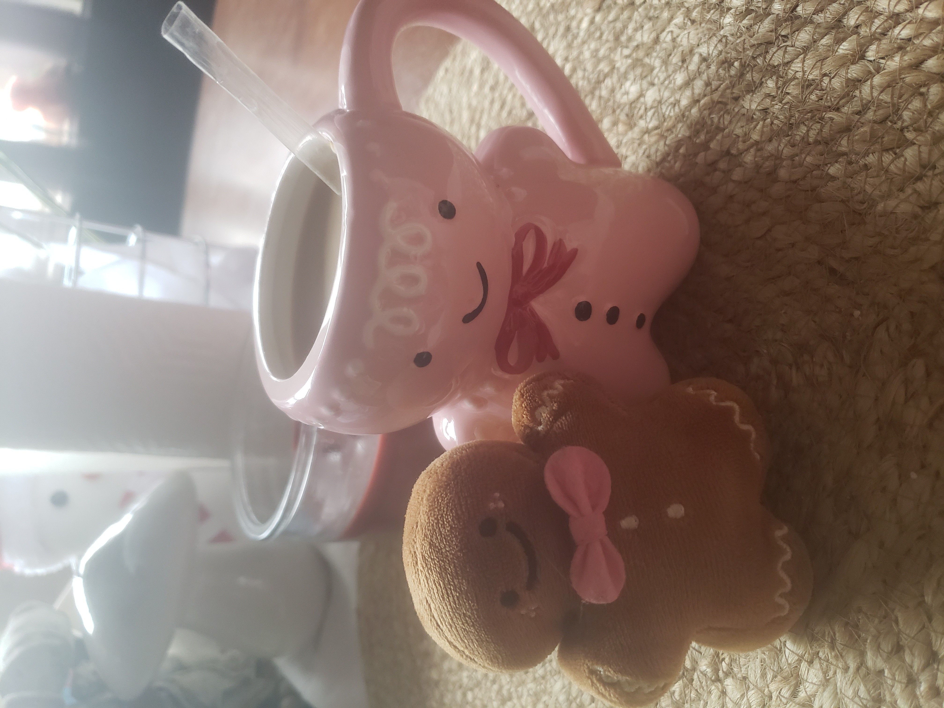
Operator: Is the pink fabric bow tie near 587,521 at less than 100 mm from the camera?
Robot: Nope
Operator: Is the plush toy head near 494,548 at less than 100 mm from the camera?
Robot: Nope
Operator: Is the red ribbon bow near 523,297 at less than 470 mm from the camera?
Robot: Yep
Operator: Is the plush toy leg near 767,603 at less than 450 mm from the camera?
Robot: Yep
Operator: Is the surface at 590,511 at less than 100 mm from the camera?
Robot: Nope
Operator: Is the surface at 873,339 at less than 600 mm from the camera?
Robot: Yep
